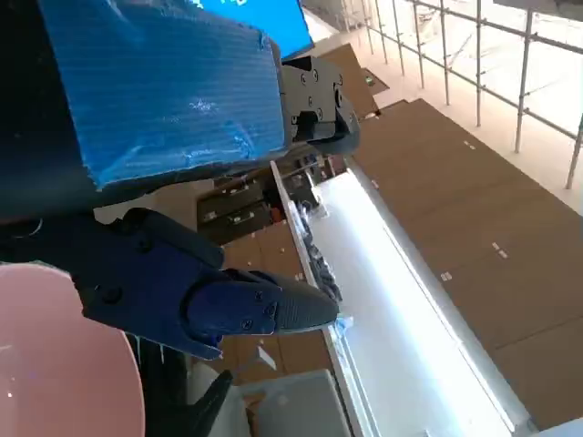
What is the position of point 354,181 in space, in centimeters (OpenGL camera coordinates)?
(58.2, 35.5, -323.5)

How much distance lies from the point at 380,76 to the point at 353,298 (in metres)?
3.235

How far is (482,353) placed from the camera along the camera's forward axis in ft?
5.579

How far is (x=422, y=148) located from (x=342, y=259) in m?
1.109

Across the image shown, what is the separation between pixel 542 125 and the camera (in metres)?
2.939

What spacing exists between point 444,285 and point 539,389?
623 mm

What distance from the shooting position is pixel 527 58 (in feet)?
9.282

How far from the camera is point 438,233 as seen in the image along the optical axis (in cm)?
220.9

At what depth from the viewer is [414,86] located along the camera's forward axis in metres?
4.060

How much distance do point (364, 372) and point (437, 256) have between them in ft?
2.596

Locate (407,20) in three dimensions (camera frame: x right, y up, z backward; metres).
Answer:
(1.342, 2.297, -4.056)

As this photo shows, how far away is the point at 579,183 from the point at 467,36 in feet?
5.667

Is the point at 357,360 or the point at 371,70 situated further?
the point at 371,70

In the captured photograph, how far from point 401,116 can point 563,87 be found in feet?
3.919

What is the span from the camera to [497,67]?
311.4 cm

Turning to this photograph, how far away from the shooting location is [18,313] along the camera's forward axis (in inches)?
11.25

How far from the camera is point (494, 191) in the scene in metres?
2.278

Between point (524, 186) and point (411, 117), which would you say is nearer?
point (524, 186)

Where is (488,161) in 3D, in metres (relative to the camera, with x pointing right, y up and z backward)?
(1.387, 0.415, -2.481)

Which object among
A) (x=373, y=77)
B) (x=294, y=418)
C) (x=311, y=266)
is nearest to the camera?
(x=294, y=418)

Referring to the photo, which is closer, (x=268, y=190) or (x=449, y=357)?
(x=449, y=357)

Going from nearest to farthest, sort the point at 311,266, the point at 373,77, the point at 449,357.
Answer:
1. the point at 449,357
2. the point at 311,266
3. the point at 373,77

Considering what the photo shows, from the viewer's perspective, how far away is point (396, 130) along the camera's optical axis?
3121 millimetres
